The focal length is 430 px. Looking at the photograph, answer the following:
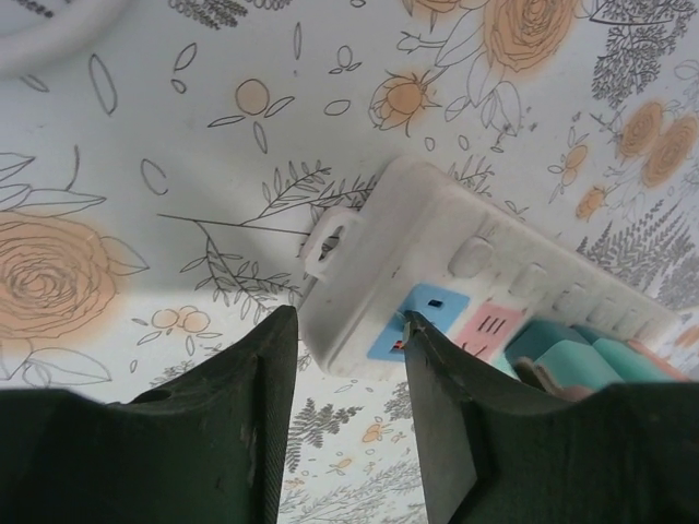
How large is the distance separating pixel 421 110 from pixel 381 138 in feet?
0.053

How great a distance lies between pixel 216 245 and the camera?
5.28 inches

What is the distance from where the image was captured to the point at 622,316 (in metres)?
0.246

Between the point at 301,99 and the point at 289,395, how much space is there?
93 mm

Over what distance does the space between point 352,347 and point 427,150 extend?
74mm

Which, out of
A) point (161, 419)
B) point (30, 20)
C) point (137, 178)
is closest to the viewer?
point (161, 419)

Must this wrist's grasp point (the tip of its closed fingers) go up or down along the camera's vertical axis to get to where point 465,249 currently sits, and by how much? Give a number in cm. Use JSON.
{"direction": "up", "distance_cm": 2.3}

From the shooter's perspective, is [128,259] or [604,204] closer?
[128,259]

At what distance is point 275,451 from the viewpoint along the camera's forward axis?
4.63 inches

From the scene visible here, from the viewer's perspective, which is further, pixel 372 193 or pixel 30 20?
pixel 372 193

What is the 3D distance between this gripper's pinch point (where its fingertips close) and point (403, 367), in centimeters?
3.5

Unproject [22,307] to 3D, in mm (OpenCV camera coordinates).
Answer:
(-89, 12, 117)

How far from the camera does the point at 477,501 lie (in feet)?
0.228

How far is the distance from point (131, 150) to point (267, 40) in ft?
0.144

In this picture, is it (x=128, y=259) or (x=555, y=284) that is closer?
(x=128, y=259)

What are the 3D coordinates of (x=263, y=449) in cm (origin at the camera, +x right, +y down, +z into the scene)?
(-1.9, 4.4, 10.2)

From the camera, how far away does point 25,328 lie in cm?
12.0

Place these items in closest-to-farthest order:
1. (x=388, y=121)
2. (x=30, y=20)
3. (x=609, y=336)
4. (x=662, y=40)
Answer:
(x=30, y=20) < (x=388, y=121) < (x=662, y=40) < (x=609, y=336)

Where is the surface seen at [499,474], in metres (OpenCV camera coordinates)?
(0.021, 0.029, 0.058)

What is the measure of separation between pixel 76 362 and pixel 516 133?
0.578ft

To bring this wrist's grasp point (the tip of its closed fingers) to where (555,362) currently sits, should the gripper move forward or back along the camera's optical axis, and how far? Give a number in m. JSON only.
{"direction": "forward", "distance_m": 0.031}

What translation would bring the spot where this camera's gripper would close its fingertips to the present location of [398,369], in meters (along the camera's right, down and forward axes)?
(0.019, 0.022, 0.016)

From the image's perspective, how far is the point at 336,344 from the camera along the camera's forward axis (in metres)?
0.143

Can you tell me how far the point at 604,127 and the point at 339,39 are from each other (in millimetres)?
140

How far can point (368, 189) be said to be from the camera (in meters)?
0.149

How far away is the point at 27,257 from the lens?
0.361 feet

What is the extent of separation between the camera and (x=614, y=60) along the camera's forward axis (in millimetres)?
169
